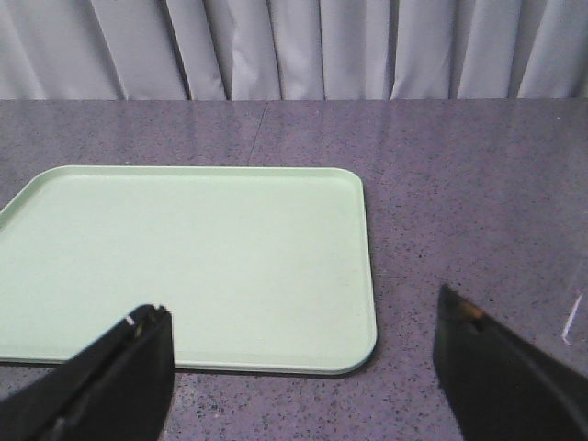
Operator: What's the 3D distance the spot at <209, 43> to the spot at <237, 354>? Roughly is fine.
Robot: 517 mm.
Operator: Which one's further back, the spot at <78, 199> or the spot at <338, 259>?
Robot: The spot at <78, 199>.
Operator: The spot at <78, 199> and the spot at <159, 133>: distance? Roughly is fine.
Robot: 178 mm.
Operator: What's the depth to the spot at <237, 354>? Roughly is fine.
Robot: 337 mm.
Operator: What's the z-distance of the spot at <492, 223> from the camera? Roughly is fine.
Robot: 452 mm.
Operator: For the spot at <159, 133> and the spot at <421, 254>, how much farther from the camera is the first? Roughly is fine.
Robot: 227 mm.
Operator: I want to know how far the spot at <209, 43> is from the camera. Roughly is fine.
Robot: 696 mm.
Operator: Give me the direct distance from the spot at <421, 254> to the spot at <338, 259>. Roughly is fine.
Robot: 77 mm.
